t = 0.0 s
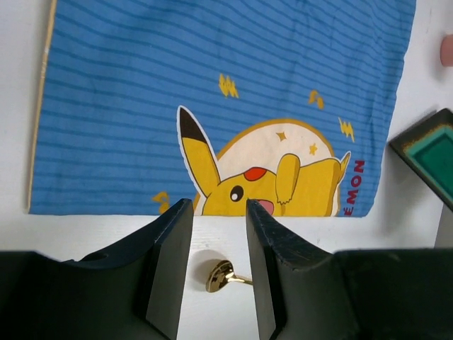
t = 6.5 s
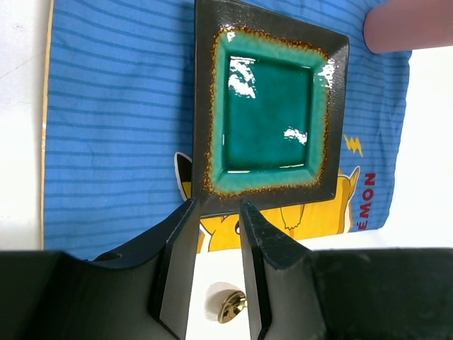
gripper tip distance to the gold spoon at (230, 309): 0.220 m
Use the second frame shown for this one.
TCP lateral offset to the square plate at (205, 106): left 0.015 m
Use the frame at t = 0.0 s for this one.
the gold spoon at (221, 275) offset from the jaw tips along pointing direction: 0.027 m
